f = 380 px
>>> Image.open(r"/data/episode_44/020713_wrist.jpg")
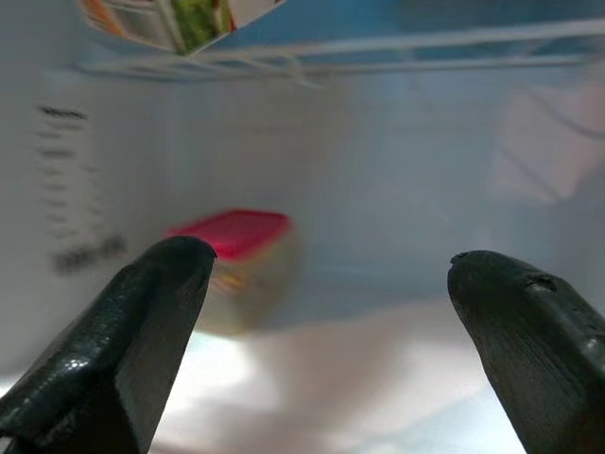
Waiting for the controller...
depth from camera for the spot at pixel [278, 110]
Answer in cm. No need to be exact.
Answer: 31 cm
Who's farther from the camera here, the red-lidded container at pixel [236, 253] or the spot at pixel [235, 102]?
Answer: the spot at pixel [235, 102]
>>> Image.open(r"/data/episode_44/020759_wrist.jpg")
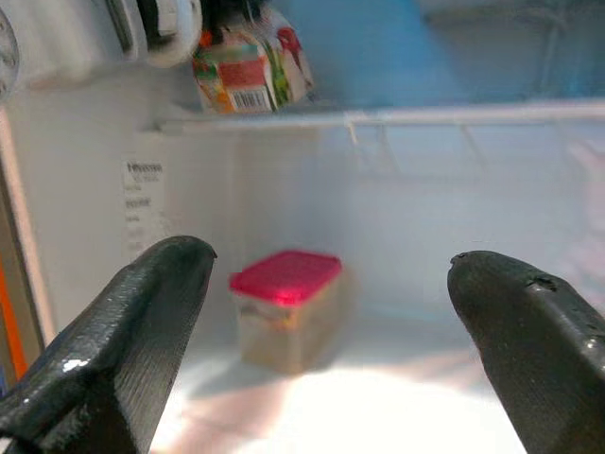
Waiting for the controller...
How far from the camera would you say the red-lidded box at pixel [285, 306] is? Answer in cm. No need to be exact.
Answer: 26 cm
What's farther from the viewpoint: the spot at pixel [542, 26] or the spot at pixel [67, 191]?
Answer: the spot at pixel [542, 26]
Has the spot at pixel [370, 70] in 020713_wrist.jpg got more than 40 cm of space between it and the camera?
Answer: no
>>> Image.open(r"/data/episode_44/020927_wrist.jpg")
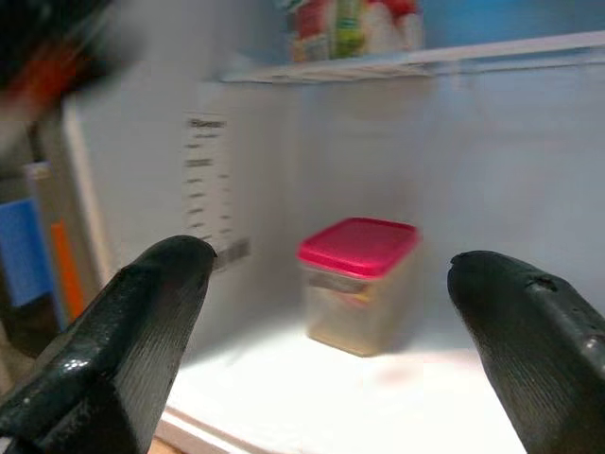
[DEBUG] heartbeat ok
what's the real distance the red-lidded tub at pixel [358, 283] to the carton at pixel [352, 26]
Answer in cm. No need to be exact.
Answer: 15 cm
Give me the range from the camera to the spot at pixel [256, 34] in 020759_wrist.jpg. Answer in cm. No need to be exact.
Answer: 26 cm
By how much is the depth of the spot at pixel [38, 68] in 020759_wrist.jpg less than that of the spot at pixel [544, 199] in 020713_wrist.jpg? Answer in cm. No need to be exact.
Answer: 12 cm
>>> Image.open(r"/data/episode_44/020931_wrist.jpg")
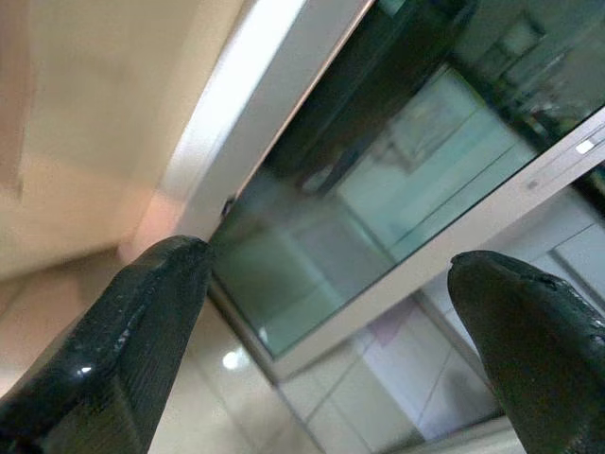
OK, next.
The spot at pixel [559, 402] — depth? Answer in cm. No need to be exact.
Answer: 7 cm
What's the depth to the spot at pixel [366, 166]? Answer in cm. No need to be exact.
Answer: 85 cm
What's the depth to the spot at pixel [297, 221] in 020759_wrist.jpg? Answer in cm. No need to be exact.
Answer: 36 cm
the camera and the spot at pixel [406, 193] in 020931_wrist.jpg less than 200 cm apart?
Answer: yes
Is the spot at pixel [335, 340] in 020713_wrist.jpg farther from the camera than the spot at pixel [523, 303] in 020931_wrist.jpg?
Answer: yes
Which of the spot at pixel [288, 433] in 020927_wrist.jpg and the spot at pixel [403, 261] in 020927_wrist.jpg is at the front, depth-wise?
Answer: the spot at pixel [288, 433] in 020927_wrist.jpg
